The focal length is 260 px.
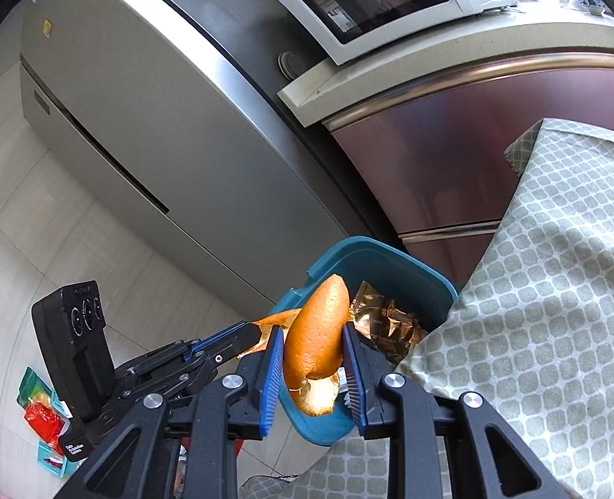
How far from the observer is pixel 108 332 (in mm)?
832

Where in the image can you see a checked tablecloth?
[558,314]

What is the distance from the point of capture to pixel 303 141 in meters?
0.480

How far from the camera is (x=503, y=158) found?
34.5cm

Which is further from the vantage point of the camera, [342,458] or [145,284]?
[145,284]

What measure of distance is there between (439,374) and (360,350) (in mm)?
58

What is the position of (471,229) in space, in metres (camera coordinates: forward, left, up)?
(0.488, -0.352, 0.048)

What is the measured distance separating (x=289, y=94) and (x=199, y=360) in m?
0.449

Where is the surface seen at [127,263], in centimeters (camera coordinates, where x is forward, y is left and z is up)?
(96.7, 79.0, -4.8)

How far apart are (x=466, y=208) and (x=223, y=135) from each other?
0.493 m

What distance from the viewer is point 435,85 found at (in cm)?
30.8

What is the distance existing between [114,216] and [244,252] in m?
0.711

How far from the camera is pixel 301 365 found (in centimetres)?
11.0

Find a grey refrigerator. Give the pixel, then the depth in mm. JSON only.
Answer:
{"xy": [146, 113], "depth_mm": 419}

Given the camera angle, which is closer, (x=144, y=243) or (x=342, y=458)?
(x=342, y=458)

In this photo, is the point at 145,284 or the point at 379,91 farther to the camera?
the point at 145,284

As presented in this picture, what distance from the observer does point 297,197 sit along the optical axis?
1.643ft

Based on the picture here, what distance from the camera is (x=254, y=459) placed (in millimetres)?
808

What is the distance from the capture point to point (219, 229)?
703mm
